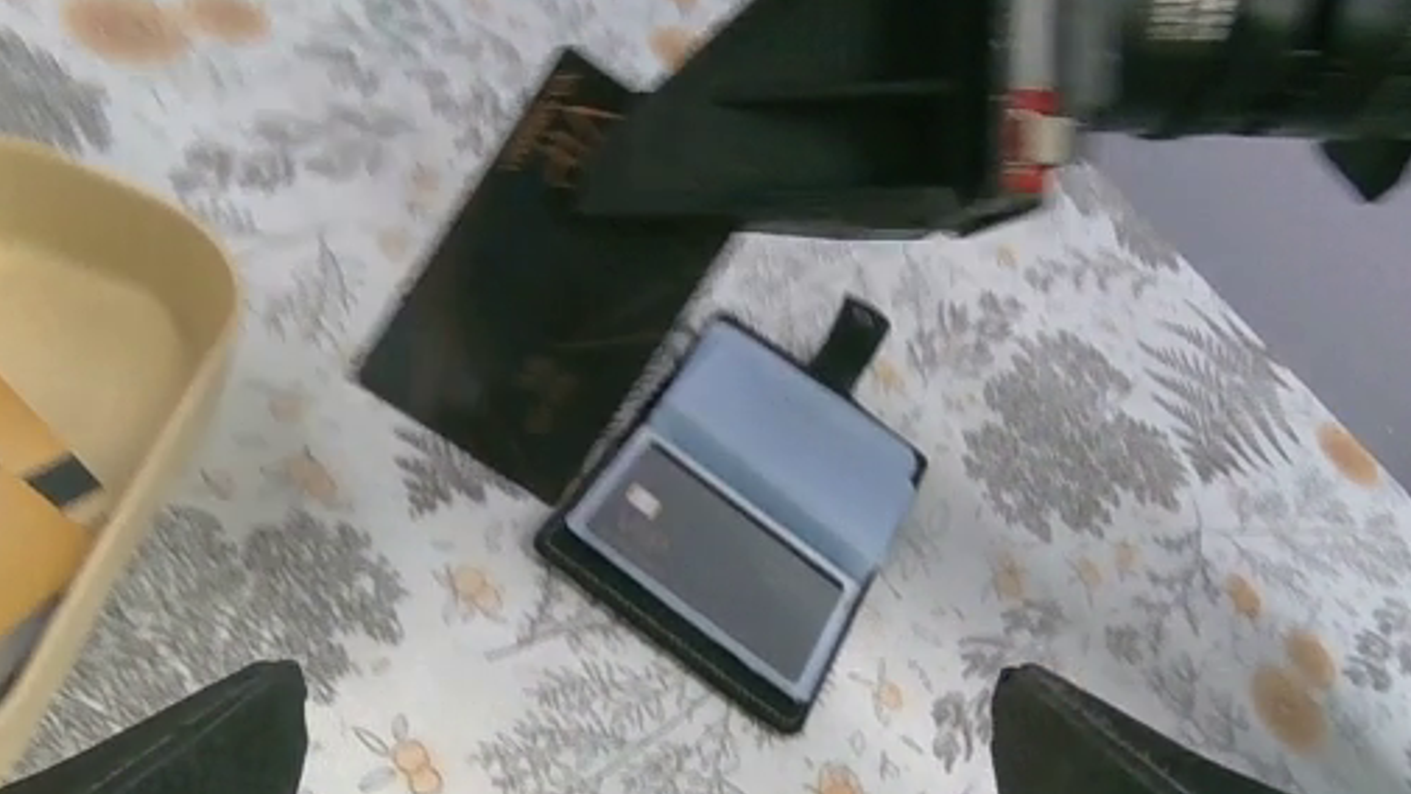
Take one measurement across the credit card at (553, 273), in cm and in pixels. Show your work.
Physical size: about 5.0 cm
Endpoints: (460, 213), (664, 344)
Size in the image = sqrt((664 - 460)^2 + (344 - 213)^2) = 242 px
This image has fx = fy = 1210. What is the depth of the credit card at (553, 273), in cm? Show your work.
Depth = focal length * physical size / size in the image = 1210 * 5.0 / 242 = 25.0 cm
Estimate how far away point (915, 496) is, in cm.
47.4
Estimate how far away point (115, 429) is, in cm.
33.5
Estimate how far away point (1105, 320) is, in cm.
61.6
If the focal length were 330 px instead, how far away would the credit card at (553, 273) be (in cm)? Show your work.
Depth = focal length * physical size / size in the image = 330 * 5.0 / 242 = 6.8 cm
